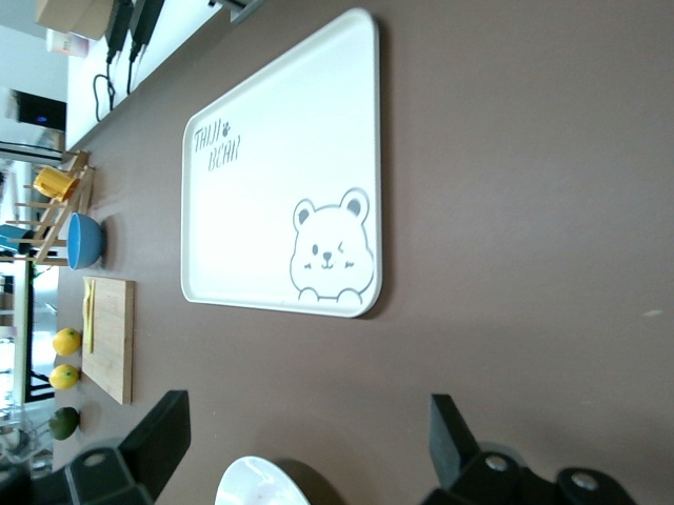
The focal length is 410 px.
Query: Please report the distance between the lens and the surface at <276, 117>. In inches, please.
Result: 17.4 inches
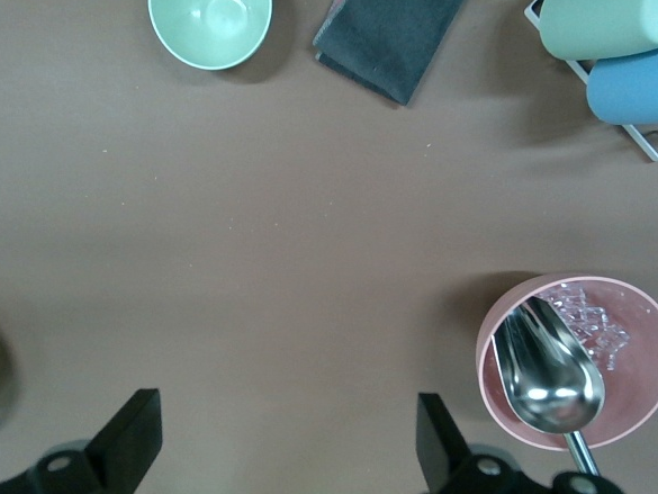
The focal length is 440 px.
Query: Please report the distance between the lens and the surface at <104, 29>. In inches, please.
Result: 18.3 inches
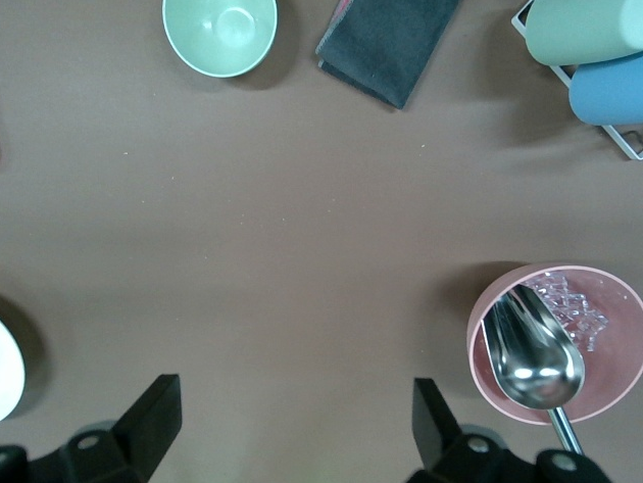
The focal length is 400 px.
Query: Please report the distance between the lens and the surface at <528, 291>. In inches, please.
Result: 18.2 inches
